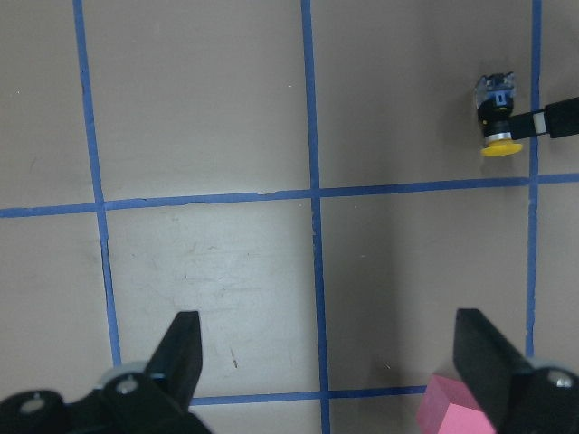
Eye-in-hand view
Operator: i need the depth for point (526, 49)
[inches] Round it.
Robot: 17 inches
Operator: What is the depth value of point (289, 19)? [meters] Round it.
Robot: 0.44 meters
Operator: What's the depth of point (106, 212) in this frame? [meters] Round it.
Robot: 0.47 meters
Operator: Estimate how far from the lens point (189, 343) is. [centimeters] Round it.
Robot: 13 centimeters
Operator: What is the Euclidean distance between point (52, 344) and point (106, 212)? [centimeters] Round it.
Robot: 17 centimeters
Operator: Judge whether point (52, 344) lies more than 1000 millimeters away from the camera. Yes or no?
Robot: no
